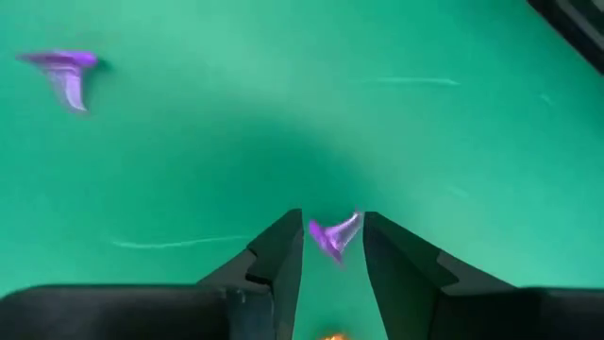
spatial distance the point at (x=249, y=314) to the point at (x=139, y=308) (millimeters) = 17
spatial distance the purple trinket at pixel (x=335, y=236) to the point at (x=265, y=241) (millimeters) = 50
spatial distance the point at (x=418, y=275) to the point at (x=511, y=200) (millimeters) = 88
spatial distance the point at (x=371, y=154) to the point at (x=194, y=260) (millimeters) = 82
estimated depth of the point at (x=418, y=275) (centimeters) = 6.3
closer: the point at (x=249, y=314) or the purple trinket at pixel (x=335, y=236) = point at (x=249, y=314)
